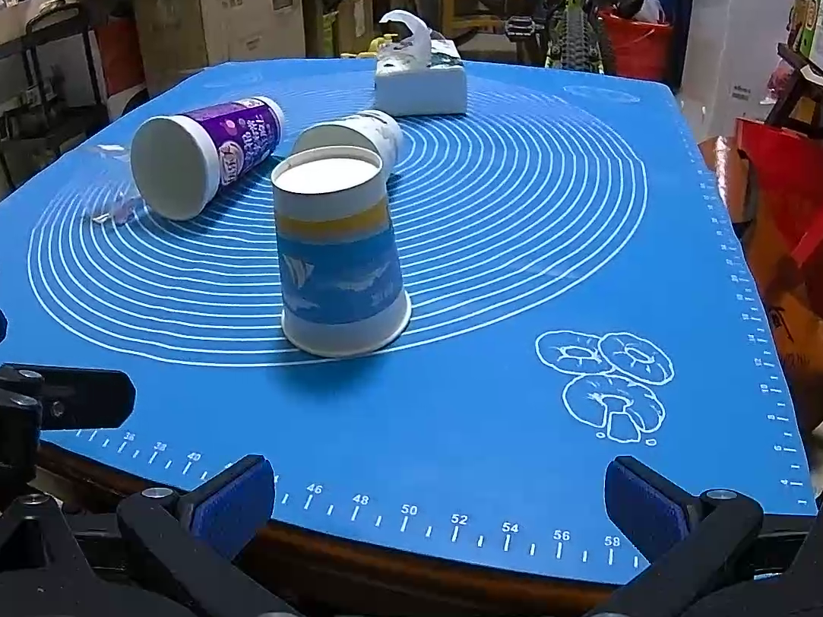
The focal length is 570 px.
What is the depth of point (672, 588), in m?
0.064
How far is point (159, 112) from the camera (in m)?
0.590
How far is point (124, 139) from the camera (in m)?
0.524
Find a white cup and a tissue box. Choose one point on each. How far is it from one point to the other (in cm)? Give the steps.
White cup: pixel (337, 256), depth ~ 23.8 cm
Tissue box: pixel (435, 88), depth ~ 50.1 cm
Difference across the image ~ 20.2 cm
Depth difference = 50.1 - 23.8 = 26.3 cm
Total distance = sqrt(difference across the image**2 + depth difference**2) = sqrt(20.2**2 + 26.3**2) = 33.2 cm
